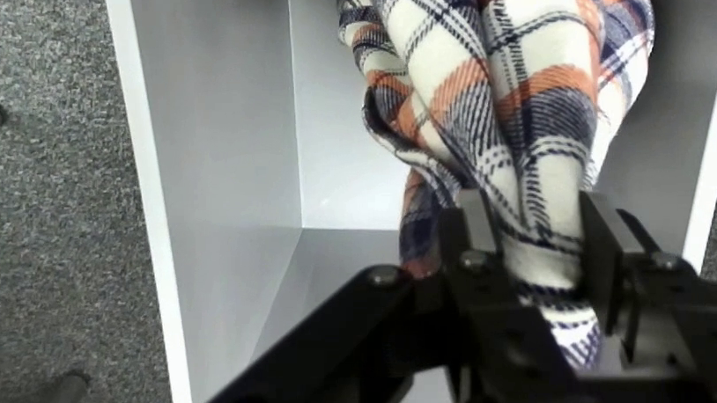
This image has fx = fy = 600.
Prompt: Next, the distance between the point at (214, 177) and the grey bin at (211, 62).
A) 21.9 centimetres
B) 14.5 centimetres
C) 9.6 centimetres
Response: C

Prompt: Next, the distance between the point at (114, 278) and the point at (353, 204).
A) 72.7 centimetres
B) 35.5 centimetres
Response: A

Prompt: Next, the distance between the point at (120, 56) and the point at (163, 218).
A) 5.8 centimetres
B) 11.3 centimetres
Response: B

